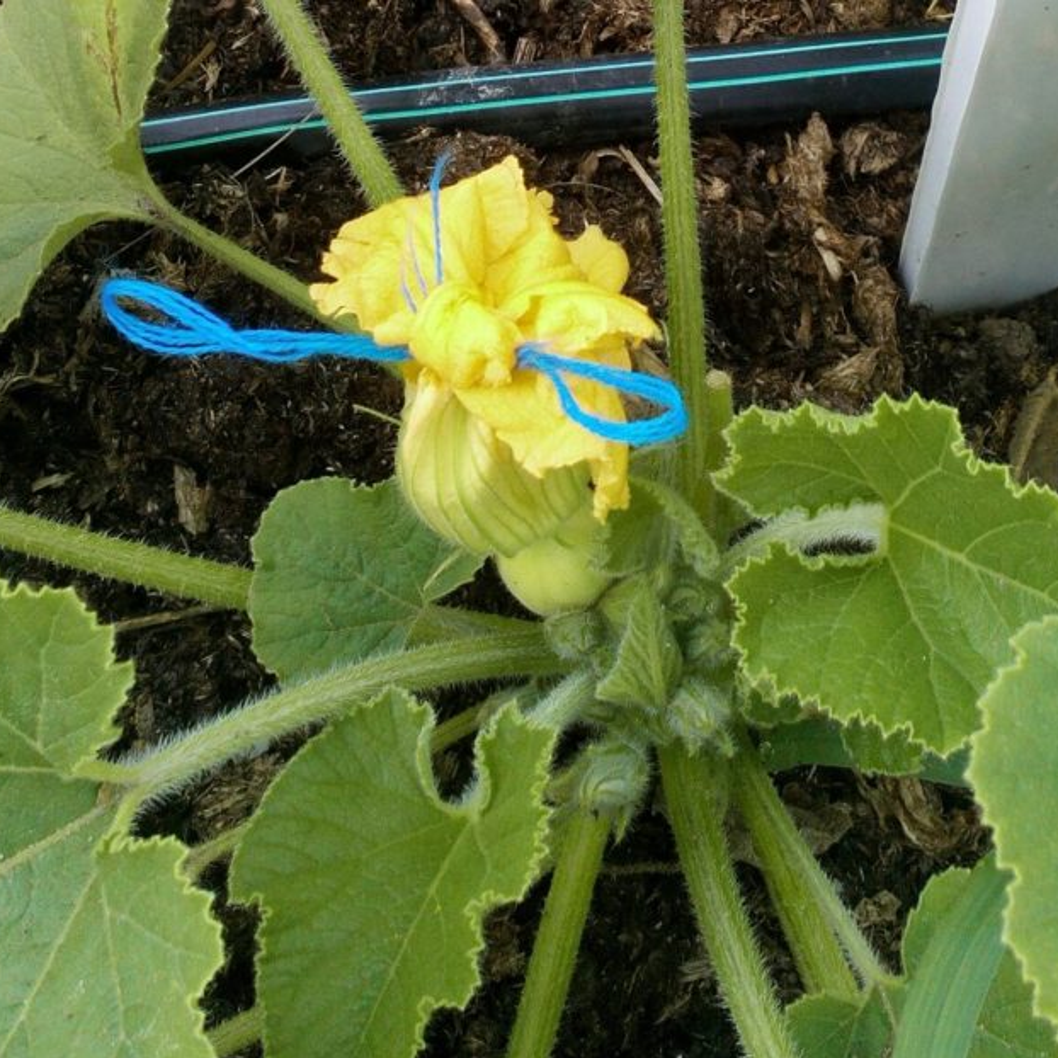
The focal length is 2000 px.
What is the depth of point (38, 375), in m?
0.775
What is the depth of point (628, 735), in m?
0.649
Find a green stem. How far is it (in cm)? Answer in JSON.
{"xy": [325, 705], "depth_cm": 58.2}
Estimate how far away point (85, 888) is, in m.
0.538
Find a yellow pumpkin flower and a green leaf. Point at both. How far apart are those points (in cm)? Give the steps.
Yellow pumpkin flower: pixel (473, 346), depth: about 50.8 cm
Green leaf: pixel (914, 577), depth: about 55.4 cm
Offset in the image plane: about 13.0 cm
Depth offset = 55.4 - 50.8 = 4.6 cm
Total distance = sqrt(offset in the image plane^2 + depth offset^2) = sqrt(13.0^2 + 4.6^2) = 13.8 cm
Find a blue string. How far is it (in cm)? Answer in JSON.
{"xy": [359, 346], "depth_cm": 53.3}
